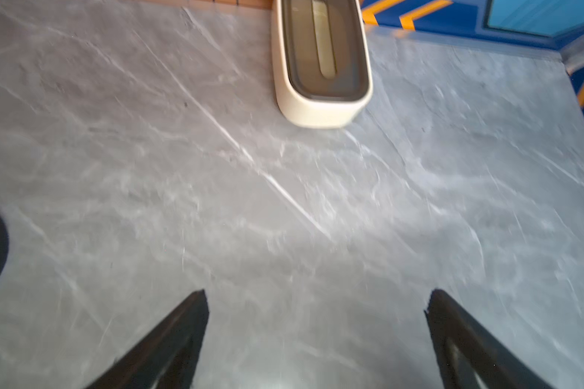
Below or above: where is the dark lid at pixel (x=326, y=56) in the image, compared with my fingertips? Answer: Above
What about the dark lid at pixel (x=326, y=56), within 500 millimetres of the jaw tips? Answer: Yes
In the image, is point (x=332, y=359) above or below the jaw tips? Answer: Below
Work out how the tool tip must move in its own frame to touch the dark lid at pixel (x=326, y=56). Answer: Right: 8 millimetres; up: 56 millimetres; forward: 286 millimetres
